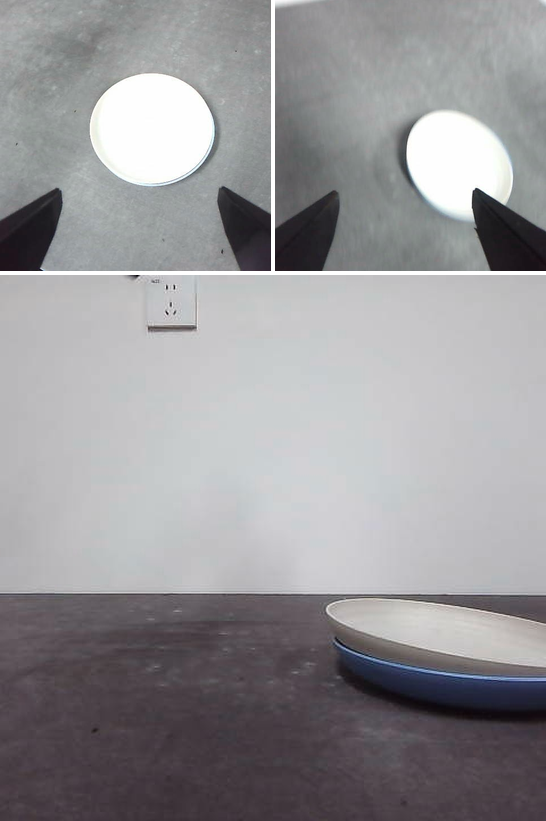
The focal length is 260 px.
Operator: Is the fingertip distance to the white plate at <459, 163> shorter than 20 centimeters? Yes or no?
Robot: No.
